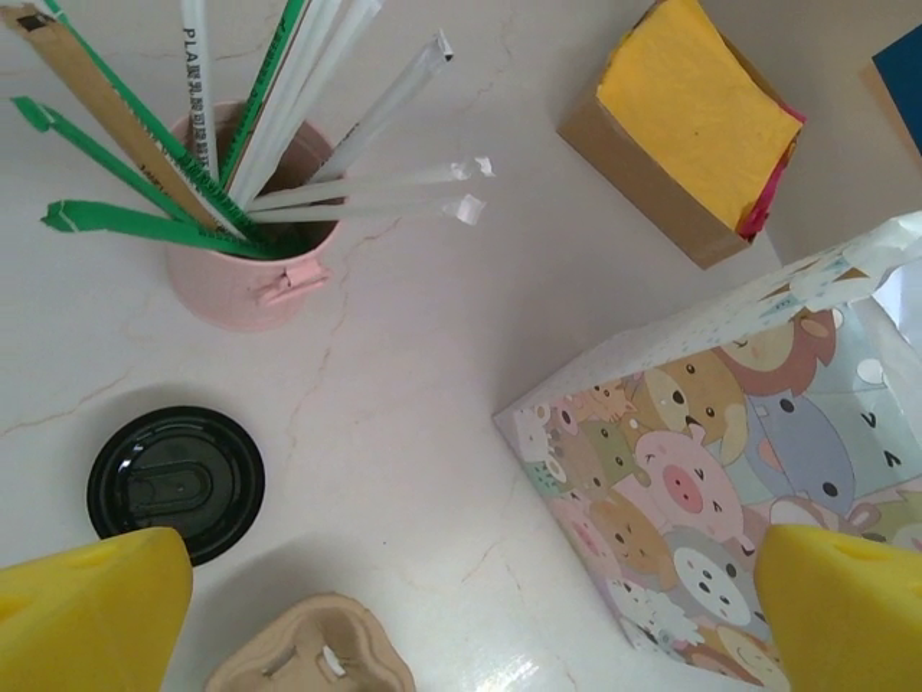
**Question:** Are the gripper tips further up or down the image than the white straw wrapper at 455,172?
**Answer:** down

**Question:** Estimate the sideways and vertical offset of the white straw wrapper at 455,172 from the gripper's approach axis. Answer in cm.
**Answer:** left 0.6 cm and up 3.1 cm

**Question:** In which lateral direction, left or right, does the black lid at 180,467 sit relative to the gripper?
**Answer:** left

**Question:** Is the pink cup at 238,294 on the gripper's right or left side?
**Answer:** left

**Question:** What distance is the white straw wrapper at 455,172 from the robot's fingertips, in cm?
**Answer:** approx. 20.3 cm

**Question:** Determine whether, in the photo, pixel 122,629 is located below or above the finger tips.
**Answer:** below

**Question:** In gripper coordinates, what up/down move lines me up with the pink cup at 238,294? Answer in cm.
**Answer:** down 3.8 cm

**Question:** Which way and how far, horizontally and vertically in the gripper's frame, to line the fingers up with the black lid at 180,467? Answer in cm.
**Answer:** left 16.7 cm and down 13.5 cm

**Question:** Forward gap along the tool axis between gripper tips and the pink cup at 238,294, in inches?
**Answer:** approx. 8.8 in

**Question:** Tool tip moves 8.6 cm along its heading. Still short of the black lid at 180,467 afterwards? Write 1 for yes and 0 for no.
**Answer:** 1

